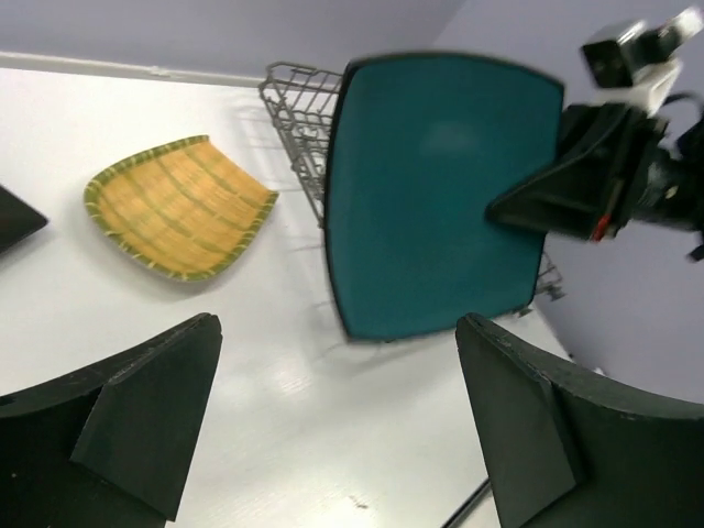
camera depth of the spot at pixel (66, 109):
50.8 cm
Euclidean distance the spot at pixel (405, 34) to the spot at pixel (353, 140):
73.3 cm
the spot at pixel (631, 67) camera distance:
30.7 cm
